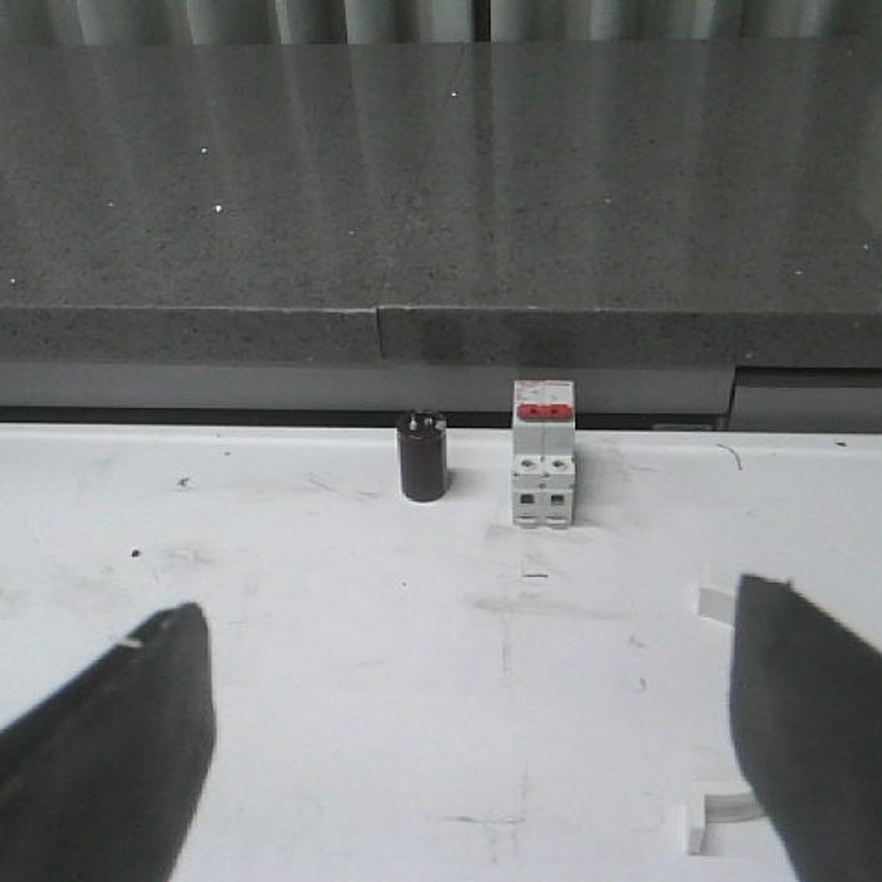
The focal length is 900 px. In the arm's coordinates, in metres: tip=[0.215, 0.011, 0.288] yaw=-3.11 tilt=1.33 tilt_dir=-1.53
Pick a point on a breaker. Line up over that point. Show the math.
Breaker: at (542, 403)
Going straight down, the gripper lands: below the picture
Offset right in the picture: about 0.032 m
Offset up in the picture: about 0.348 m
Picture right, in the arm's axes = (cos(yaw), sin(yaw)) = (cos(-3.11), sin(-3.11)) = (-1.000, -0.032)
Picture up, in the arm's axes = (-sin(yaw), cos(yaw)) = (0.032, -1.000)
Move = offset right * picture right + offset up * picture up = 0.032 * (-1.000, -0.032) + 0.348 * (0.032, -1.000) = (-0.021, -0.349) m
New position = tip + move = (0.215, 0.011) + (-0.021, -0.349) = (0.194, -0.338) m
Length of the move = sqrt((-0.021)^2 + (-0.349)^2) = 0.350 m
Lined up before moving (within 0.02 m)? 0.350 >= 0.02, so no
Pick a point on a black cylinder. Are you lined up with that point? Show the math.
Black cylinder: at (419, 427)
Going straight down, the gripper lands: below the picture
Offset right in the picture: about -0.040 m
Offset up in the picture: about 0.357 m
Picture right, in the arm's axes = (cos(yaw), sin(yaw)) = (cos(-3.11), sin(-3.11)) = (-1.000, -0.032)
Picture up, in the arm's axes = (-sin(yaw), cos(yaw)) = (0.032, -1.000)
Move = offset right * picture right + offset up * picture up = -0.040 * (-1.000, -0.032) + 0.357 * (0.032, -1.000) = (0.051, -0.356) m
New position = tip + move = (0.215, 0.011) + (0.051, -0.356) = (0.266, -0.345) m
Length of the move = sqrt(0.051^2 + (-0.356)^2) = 0.360 m
Lined up (within 0.02 m)? 0.360 >= 0.02, so no
